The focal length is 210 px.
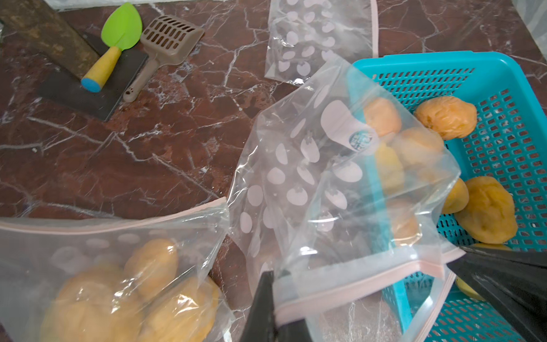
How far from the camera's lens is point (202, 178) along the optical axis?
13.45 inches

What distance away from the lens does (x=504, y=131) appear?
309 mm

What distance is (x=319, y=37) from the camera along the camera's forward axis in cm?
40.2

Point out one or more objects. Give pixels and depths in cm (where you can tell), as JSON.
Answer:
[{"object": "clear zipper bag", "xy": [317, 189]}, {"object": "green trowel", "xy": [121, 30], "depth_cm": 39.6}, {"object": "brown scoop", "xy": [170, 40], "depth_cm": 38.0}]

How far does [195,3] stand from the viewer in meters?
0.437

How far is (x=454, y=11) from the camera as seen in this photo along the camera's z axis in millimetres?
462

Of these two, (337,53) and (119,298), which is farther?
(337,53)

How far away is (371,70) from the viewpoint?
0.295 metres

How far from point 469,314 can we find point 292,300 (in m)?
0.337

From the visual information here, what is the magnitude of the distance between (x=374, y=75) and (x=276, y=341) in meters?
0.331

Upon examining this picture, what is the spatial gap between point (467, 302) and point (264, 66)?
18.79 inches

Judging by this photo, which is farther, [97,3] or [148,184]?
[97,3]

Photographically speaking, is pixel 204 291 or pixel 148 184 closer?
pixel 204 291

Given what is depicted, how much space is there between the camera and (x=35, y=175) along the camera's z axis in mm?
336

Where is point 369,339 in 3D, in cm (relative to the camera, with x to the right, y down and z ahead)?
(13.4, 22.1, 29.6)

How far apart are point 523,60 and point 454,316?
530mm

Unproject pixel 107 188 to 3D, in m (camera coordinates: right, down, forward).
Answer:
(-0.263, 0.026, 0.334)

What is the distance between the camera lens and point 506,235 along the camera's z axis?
281 millimetres
